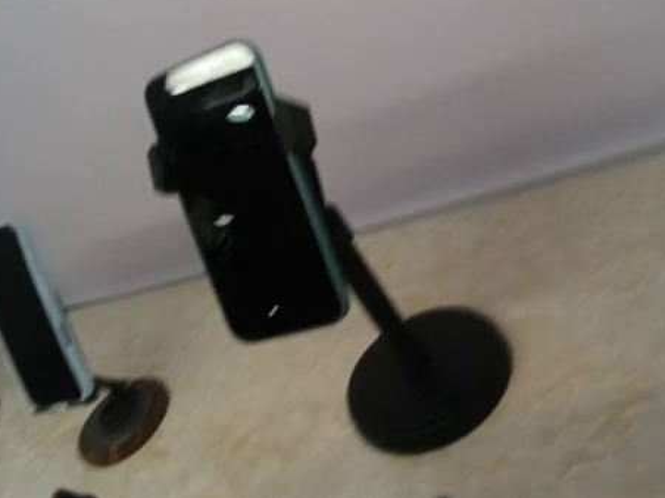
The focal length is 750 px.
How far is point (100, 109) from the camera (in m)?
0.695
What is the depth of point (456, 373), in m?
0.452
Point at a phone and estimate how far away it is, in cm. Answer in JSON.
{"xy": [250, 199], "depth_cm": 35.8}
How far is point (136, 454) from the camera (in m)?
0.554
